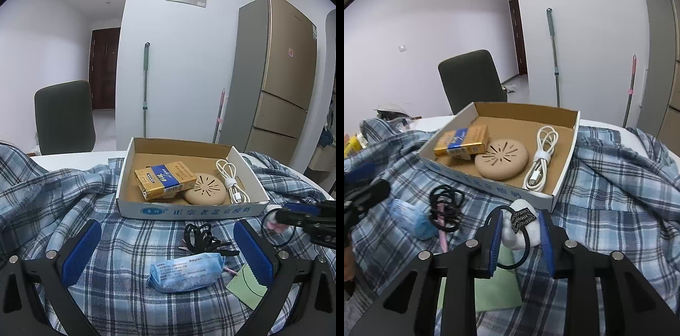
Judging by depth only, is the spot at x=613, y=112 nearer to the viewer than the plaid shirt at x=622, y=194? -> Nope.
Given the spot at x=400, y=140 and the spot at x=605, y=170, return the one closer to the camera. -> The spot at x=605, y=170.
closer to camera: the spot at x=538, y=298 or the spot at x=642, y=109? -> The spot at x=538, y=298.
